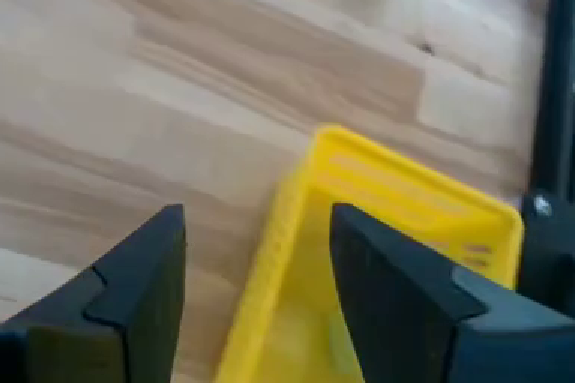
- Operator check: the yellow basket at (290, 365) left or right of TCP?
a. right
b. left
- a
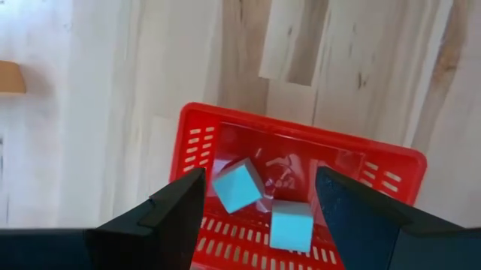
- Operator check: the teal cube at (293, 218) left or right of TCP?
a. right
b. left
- a
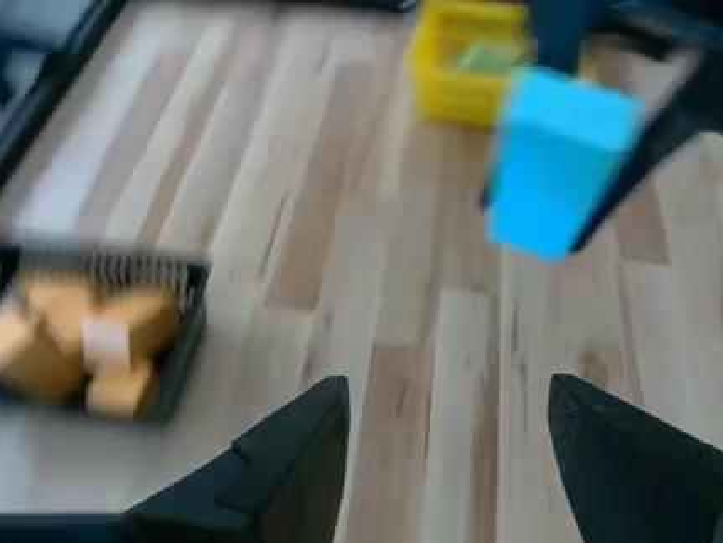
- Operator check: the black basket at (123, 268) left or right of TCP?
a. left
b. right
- a
